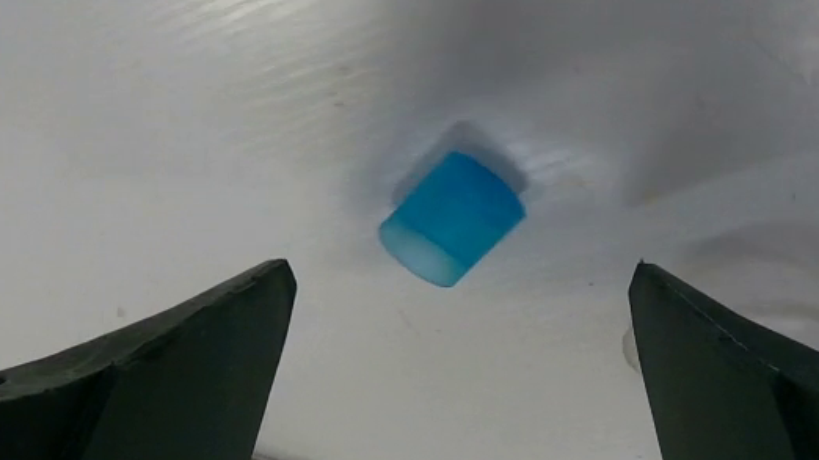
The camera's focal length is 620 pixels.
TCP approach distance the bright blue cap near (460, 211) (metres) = 0.017
